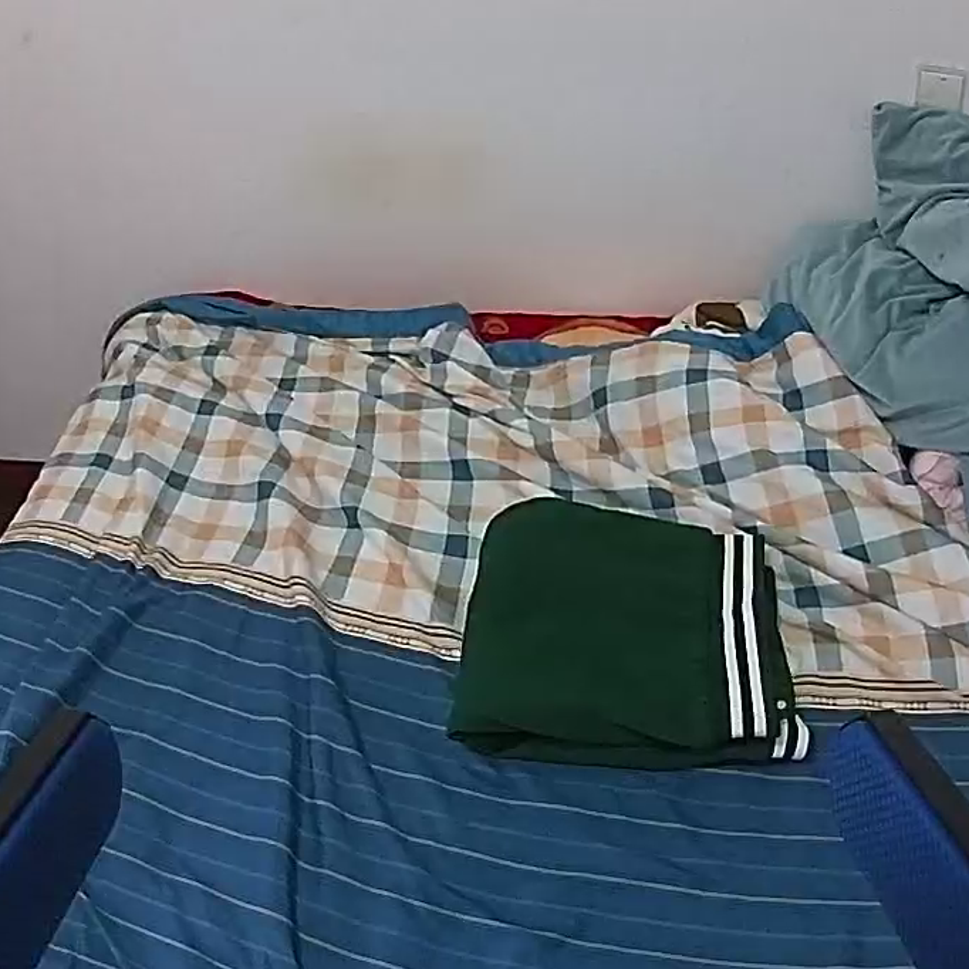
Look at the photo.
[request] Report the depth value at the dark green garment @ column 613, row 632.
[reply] 677 mm
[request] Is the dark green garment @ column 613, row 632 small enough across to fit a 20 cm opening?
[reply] no
